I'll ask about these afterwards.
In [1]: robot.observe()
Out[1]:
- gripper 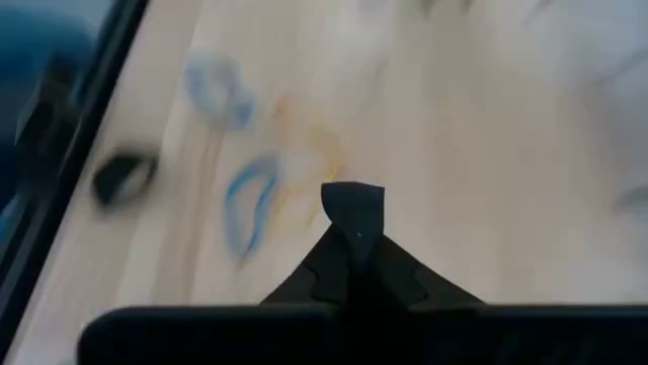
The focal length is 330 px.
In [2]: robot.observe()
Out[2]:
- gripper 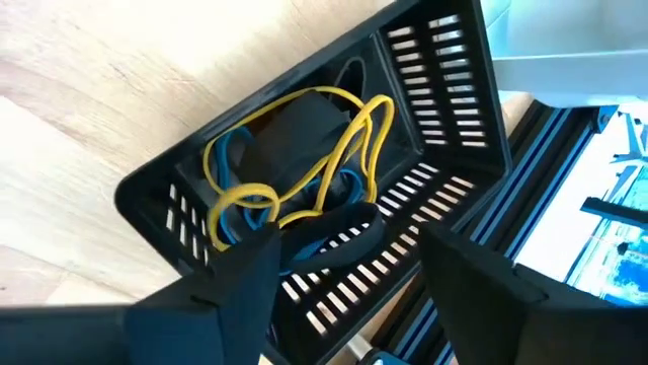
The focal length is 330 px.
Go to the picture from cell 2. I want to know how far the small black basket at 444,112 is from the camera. Approximately 7.2 inches
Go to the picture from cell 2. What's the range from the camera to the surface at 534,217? Approximately 11.2 inches
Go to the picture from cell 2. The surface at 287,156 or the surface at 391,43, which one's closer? The surface at 287,156
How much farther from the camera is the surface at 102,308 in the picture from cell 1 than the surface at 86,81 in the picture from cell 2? 3.5 inches
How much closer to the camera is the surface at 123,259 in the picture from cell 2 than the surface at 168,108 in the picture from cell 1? 5.2 inches
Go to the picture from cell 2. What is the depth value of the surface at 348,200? Approximately 7.6 inches
